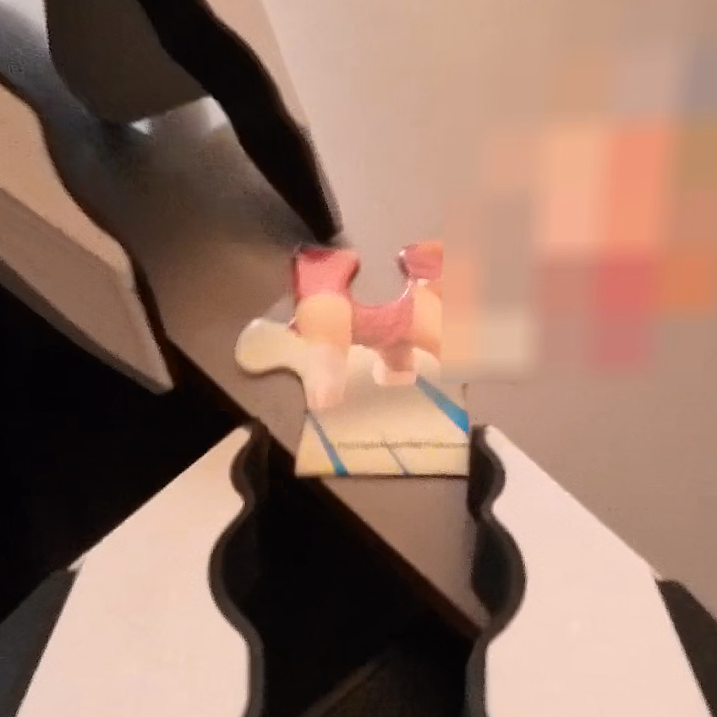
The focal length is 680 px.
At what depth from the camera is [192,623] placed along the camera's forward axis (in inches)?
3.12

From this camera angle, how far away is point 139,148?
18.8 cm

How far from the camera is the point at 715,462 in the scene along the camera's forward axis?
15.2 cm

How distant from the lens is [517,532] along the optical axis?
97mm

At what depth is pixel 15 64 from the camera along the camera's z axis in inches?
7.83

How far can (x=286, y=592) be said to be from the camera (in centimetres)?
19.7

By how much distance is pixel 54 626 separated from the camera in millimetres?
79

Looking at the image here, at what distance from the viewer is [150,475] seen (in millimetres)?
208
